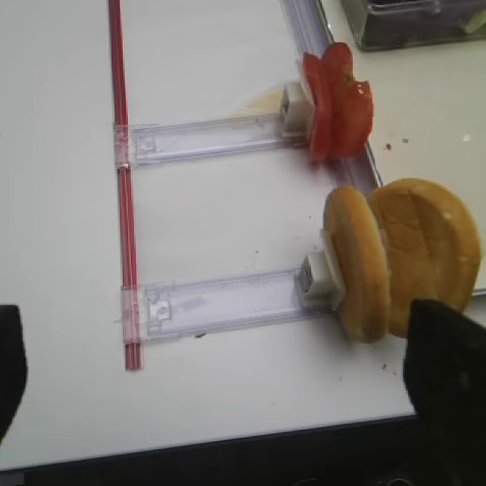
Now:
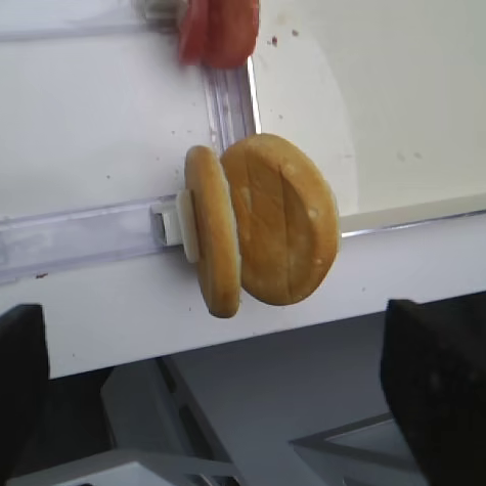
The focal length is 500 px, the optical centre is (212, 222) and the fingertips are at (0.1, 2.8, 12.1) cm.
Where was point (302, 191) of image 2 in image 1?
[434, 200]
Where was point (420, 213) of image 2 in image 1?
out of view
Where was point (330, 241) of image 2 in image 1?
[472, 239]
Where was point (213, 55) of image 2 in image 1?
[337, 146]
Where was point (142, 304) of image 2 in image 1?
[290, 368]
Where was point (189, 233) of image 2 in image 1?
[335, 267]
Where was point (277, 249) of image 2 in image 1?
[421, 266]
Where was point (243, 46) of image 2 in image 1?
[361, 128]
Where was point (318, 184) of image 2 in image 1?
[449, 195]
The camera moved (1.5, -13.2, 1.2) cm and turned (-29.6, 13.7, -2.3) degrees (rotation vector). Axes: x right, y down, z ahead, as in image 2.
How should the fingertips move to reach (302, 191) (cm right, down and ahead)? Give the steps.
Match in image 1: (434, 200)
Lens distortion: small
With the camera's turn undone = (434, 200) rotated by (29.6, -13.7, 2.3) degrees = (330, -71)
Shift in y = -71 - 191 = -262 px
Pixels from centre = -71 - 222 = -293 px
Depth = (focal length * move down - pixels from centre * move ahead) / shift = (500 * (-13.2) - (-293) * 1.2) / (-262) = (-6600 - (-351.6)) / (-262) = -6248.4 / (-262) = 23.8 cm
Right of the camera = (x - centre x) * depth / focal length = (302 - 212) * 23.8 / 500 = 4.3 cm
Down from the camera = (y - centre y) * depth / focal length = (191 - 222) * 23.8 / 500 = -1.5 cm
From the fingertips = (right, down, depth) - fingertips = (4.3, -1.5, 23.8) - (0.1, 2.8, 12.1) = (4.2, -4.3, 11.7) cm
Between the fingers? no
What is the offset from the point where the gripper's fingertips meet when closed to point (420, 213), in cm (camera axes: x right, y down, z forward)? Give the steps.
Match in image 1: out of view, so can't triangulate
Depth ≈ 33.9 cm
Right of the camera ≈ 13.9 cm
Down from the camera ≈ -0.6 cm
From the fingertips = (right, down, depth) - fingertips = (13.9, -0.6, 33.9) - (0.1, 2.8, 12.1) = (13.8, -3.4, 21.8) cm
Between the fingers? no
